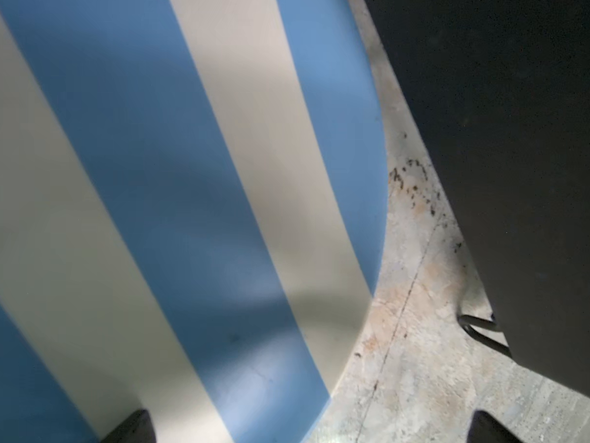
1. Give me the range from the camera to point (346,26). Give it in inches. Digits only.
4.0
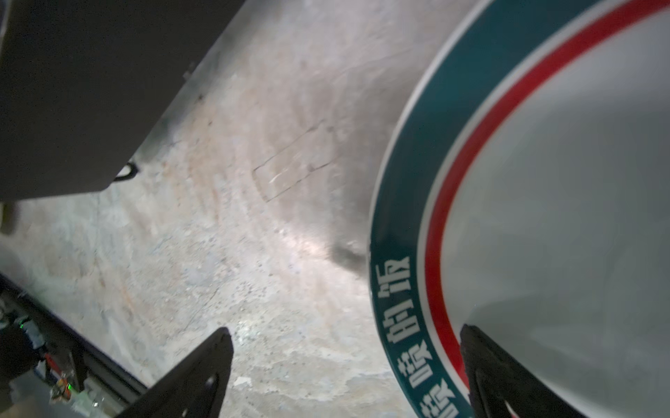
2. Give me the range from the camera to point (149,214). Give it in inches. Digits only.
7.1
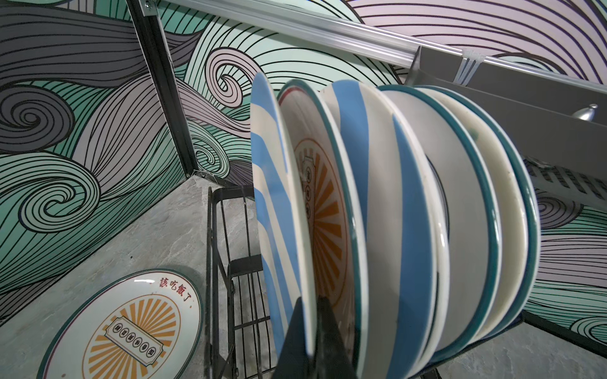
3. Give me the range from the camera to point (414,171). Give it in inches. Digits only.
3.6
